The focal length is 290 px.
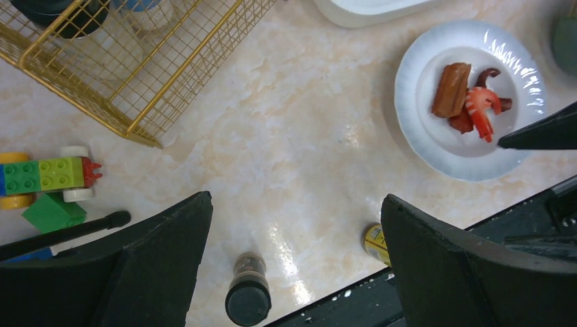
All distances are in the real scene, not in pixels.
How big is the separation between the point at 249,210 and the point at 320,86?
187 millimetres

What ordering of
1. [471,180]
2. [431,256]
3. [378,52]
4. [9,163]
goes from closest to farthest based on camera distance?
[431,256] → [9,163] → [471,180] → [378,52]

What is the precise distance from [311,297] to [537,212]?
34.4cm

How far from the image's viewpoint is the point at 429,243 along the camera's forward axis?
3.73 inches

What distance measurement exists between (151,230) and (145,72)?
0.330 meters

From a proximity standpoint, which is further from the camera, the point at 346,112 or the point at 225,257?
the point at 346,112

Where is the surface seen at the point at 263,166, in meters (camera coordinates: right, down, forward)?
(-0.038, 0.004, 0.375)

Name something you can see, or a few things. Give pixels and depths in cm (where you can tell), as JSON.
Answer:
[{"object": "gold wire basket", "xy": [156, 75]}, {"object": "white plate", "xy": [429, 130], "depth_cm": 39.1}]

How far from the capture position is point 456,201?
405mm

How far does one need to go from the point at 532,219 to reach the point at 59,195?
613 millimetres

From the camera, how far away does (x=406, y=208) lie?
0.118m

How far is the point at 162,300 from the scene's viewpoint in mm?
97

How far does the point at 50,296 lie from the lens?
5.4 centimetres

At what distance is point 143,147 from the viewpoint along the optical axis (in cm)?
35.7

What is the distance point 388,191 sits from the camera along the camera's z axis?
1.291 feet

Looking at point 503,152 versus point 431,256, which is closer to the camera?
point 431,256

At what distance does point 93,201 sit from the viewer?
347 millimetres

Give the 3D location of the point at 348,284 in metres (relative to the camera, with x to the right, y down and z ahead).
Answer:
(0.071, 0.157, 0.380)
